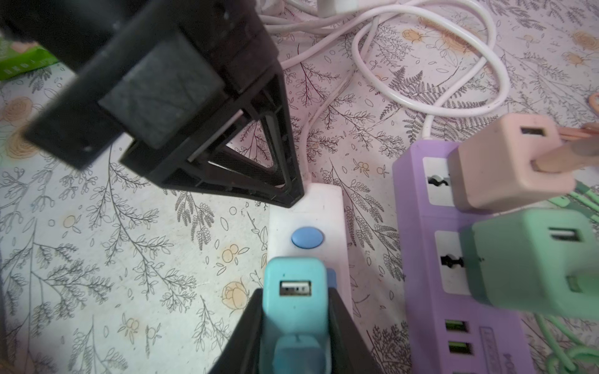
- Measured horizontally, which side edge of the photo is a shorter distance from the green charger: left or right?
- right
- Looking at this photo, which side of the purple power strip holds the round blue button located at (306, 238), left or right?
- left
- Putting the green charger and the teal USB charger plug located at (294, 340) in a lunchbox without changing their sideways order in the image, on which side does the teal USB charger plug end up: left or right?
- left
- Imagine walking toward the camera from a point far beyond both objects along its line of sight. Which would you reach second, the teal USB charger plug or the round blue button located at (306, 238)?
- the teal USB charger plug
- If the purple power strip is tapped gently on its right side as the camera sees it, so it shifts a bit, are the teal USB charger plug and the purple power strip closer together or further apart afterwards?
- closer together
